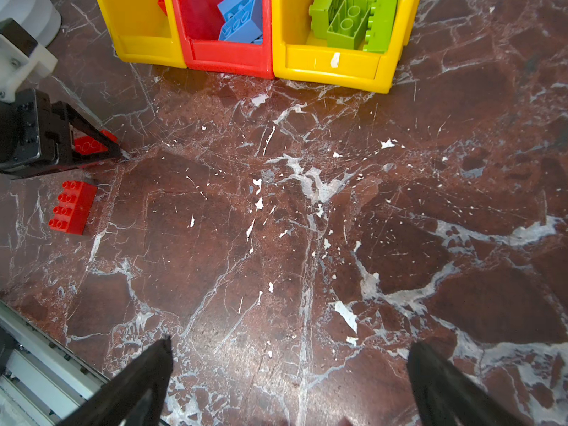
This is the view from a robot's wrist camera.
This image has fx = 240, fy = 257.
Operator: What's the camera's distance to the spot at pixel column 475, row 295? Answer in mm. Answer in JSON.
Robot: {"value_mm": 191}
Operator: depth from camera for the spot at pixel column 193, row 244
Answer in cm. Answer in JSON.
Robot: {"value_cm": 27.2}
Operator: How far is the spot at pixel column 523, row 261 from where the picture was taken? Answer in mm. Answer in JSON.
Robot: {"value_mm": 188}
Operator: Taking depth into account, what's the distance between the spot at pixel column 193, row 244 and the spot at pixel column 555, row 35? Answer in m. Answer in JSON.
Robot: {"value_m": 0.400}
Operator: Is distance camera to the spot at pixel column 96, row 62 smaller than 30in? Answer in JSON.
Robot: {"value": true}
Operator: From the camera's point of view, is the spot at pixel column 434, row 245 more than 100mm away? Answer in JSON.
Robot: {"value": true}
